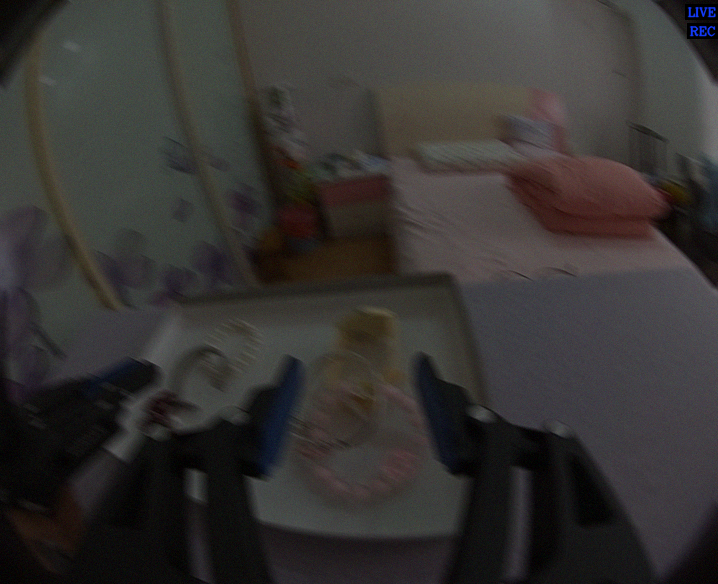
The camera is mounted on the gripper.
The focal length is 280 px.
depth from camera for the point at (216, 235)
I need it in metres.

1.329 m.

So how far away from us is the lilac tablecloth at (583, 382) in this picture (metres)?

0.158 m.

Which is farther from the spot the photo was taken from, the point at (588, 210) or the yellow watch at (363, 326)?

The point at (588, 210).

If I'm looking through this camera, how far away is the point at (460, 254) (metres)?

0.840 m.

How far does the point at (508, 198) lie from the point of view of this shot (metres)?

1.122 m.

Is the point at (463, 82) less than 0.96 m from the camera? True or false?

False.

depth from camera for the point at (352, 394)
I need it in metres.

0.168 m.

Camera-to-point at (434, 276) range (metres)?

0.247 m.

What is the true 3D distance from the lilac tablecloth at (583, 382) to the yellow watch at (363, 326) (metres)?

0.191 m.

